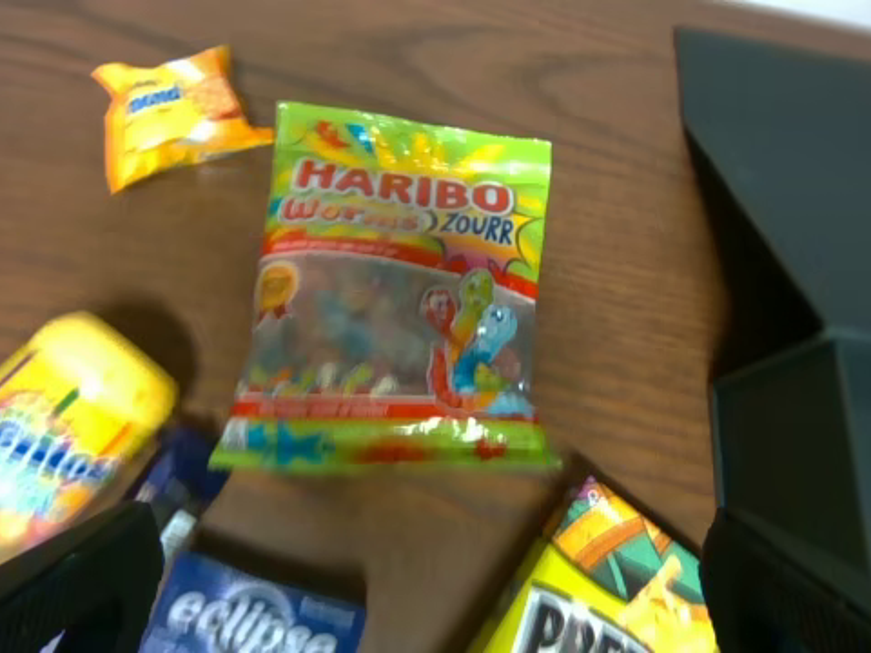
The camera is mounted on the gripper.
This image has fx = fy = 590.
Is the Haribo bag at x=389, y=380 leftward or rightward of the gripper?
left
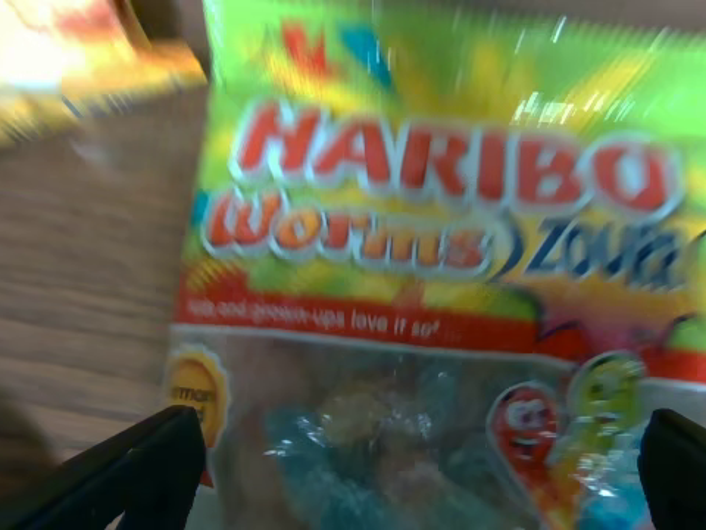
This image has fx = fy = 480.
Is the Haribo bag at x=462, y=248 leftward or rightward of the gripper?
right
